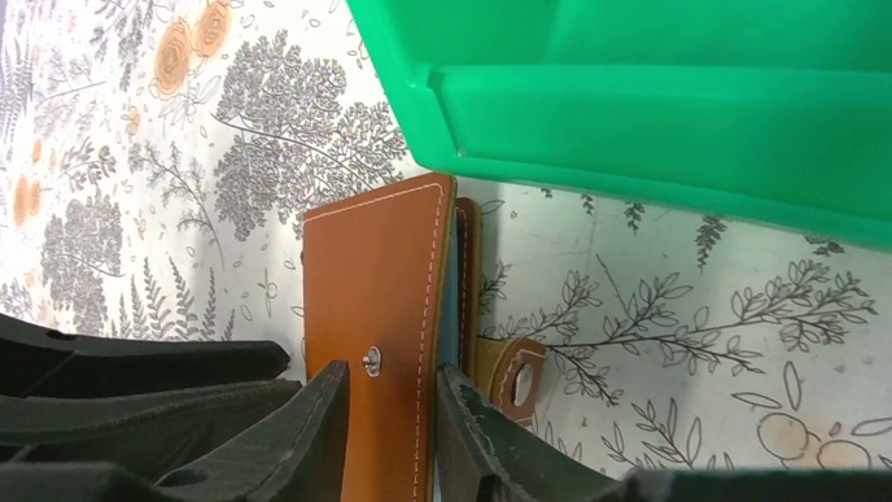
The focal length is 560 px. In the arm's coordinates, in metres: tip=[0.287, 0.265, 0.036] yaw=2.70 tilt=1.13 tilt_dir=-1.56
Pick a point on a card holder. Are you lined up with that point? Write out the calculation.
Card holder: at (393, 238)
Spot straight below the gripper: (394, 374)
Error right in the picture ≈ -0.001 m
Error up in the picture ≈ 0.037 m
Picture right, in the arm's axes = (cos(yaw), sin(yaw)) = (cos(2.70), sin(2.70)) = (-0.904, 0.427)
Picture up, in the arm's axes = (-sin(yaw), cos(yaw)) = (-0.427, -0.904)
Move = error right × picture right + error up × picture up = -0.001 × (-0.904, 0.427) + 0.037 × (-0.427, -0.904) = (-0.015, -0.034) m
Goal = tip + move = (0.287, 0.265) + (-0.015, -0.034) = (0.272, 0.231) m
Length of the move = √((-0.015)² + (-0.034)²) = 0.037 m
Lined up (within 0.02 m)? 0.037 ≥ 0.02, so no
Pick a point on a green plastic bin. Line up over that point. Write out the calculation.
Green plastic bin: at (729, 101)
Spot straight below the gripper: (394, 374)
Error right in the picture ≈ 0.085 m
Error up in the picture ≈ 0.046 m
Picture right, in the arm's axes = (cos(yaw), sin(yaw)) = (cos(2.70), sin(2.70)) = (-0.904, 0.427)
Picture up, in the arm's axes = (-sin(yaw), cos(yaw)) = (-0.427, -0.904)
Move = error right × picture right + error up × picture up = 0.085 × (-0.904, 0.427) + 0.046 × (-0.427, -0.904) = (-0.096, -0.005) m
Goal = tip + move = (0.287, 0.265) + (-0.096, -0.005) = (0.191, 0.260) m
Length of the move = √((-0.096)² + (-0.005)²) = 0.096 m
Lined up already (within 0.02 m)? 0.096 ≥ 0.02, so no
